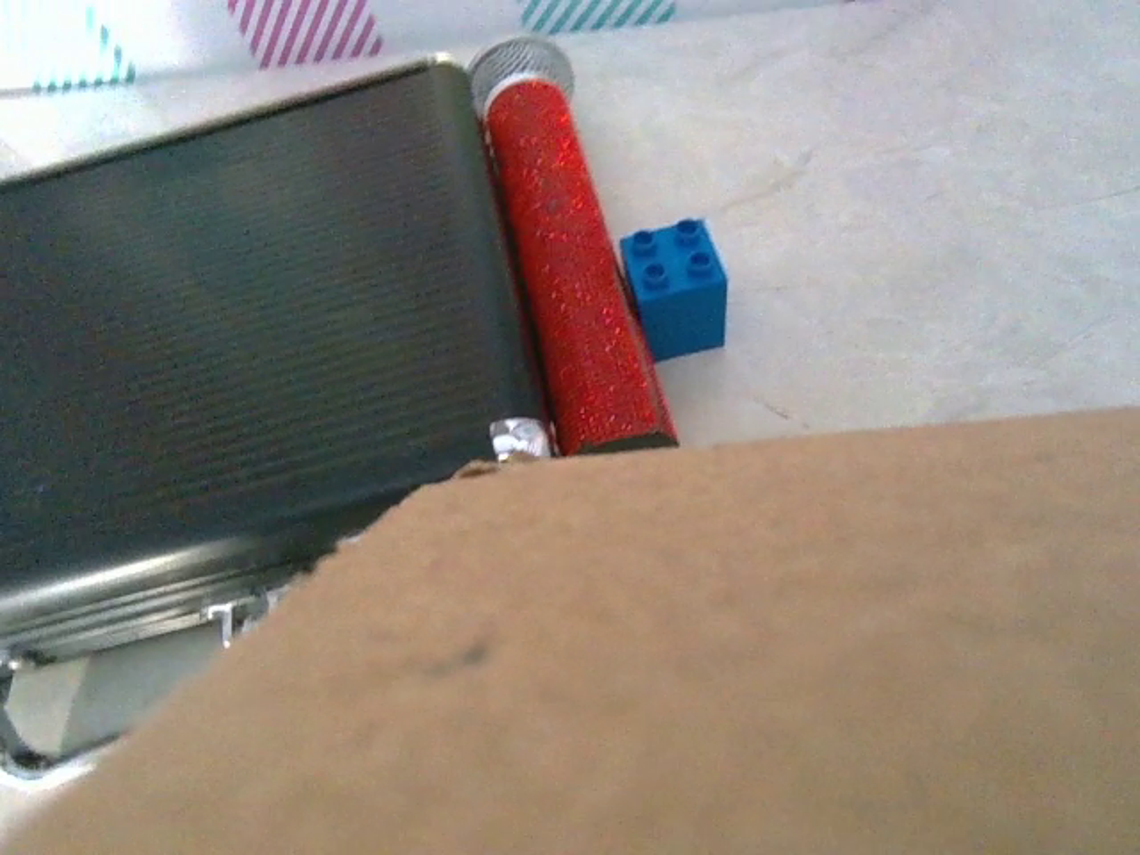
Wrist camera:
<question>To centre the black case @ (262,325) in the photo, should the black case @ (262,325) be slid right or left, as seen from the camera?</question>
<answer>right</answer>
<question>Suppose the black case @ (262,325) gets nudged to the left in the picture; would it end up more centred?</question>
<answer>no</answer>
